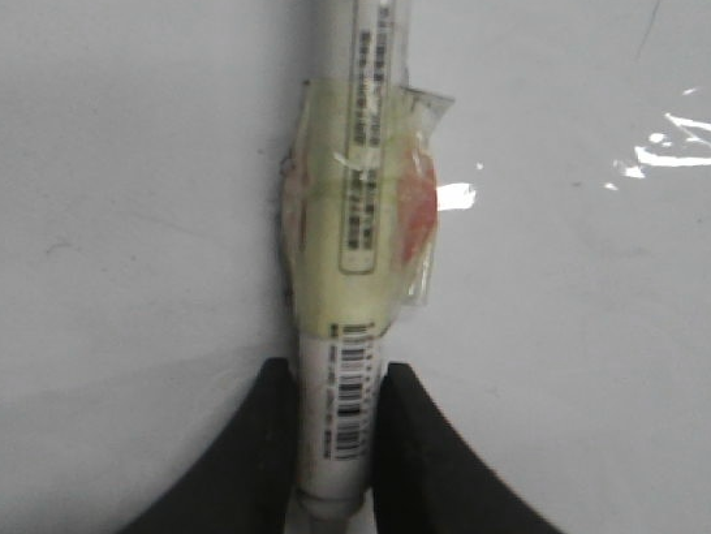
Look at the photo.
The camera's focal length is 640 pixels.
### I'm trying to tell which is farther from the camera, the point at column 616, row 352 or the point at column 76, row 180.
point at column 616, row 352

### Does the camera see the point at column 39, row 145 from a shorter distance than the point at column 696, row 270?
yep

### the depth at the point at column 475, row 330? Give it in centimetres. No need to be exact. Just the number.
14

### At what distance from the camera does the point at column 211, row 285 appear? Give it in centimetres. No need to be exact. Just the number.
13

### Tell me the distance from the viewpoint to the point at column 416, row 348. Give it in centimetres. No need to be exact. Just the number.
14

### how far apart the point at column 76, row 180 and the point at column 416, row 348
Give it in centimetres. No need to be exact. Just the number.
7

